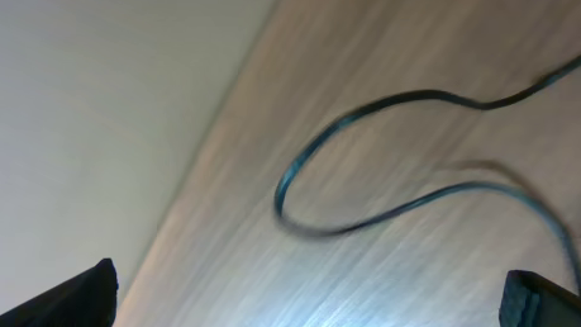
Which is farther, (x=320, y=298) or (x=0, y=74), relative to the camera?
(x=320, y=298)

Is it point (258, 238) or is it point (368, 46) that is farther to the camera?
point (258, 238)

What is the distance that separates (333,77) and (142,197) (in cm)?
28.1

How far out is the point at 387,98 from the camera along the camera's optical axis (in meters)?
0.349

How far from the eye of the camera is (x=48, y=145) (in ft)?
1.289

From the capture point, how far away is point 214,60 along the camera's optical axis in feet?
1.447

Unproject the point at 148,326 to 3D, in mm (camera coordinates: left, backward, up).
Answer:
(185, -563, -213)

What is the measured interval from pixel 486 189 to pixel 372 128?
4.24 inches

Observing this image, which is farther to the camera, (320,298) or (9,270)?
(9,270)

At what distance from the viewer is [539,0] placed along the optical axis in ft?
0.899

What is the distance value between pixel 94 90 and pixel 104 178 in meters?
0.113

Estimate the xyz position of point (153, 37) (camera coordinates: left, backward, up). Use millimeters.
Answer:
(126, -383, 118)

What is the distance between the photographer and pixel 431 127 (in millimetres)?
324

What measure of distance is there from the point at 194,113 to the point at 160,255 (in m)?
0.203

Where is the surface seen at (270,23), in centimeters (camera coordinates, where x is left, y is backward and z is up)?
(2.1, -44.1, 15.3)

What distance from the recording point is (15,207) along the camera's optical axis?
1.364 feet

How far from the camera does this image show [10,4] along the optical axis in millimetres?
300

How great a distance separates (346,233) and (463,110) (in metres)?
0.148

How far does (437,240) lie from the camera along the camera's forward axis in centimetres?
31.9

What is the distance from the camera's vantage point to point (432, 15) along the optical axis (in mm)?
325

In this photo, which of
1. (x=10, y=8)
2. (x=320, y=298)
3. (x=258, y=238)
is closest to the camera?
(x=10, y=8)

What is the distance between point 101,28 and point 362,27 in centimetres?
22.7

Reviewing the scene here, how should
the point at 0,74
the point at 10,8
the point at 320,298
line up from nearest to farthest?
the point at 10,8 → the point at 0,74 → the point at 320,298
